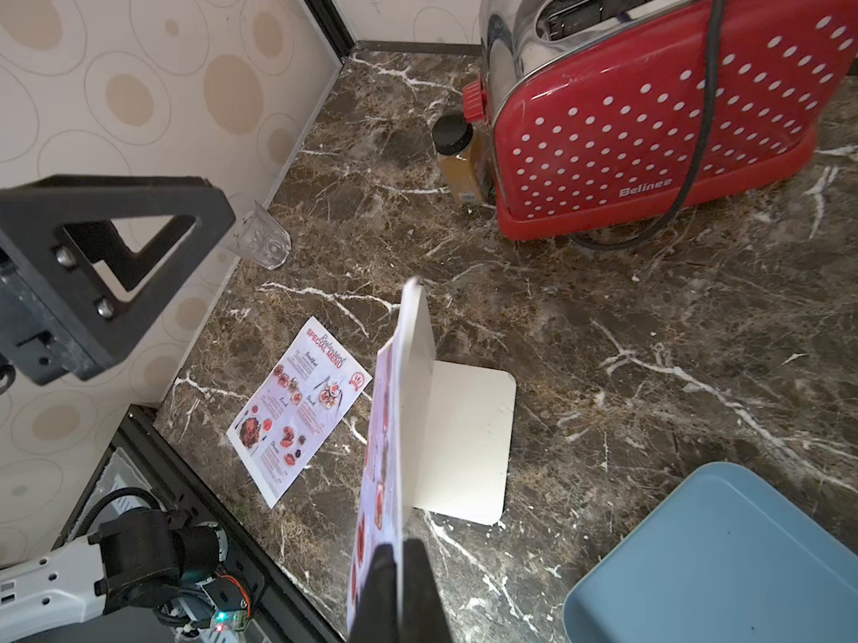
<question>A vertical partition drawn in the image halfway between the toaster and the menu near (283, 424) splits the picture in two. Which part holds the menu: right or left?</question>
<answer>left</answer>
<question>If a robot mixed up left and right and fetched what it thought was the left one of the small bottle near (460, 142) and the menu in this image, which would it bring, the small bottle near (460, 142) or the menu?</question>
<answer>the small bottle</answer>
<question>After rotating the image 180 degrees, would the small bottle near (460, 142) be shown higher than the menu?</question>
<answer>no</answer>
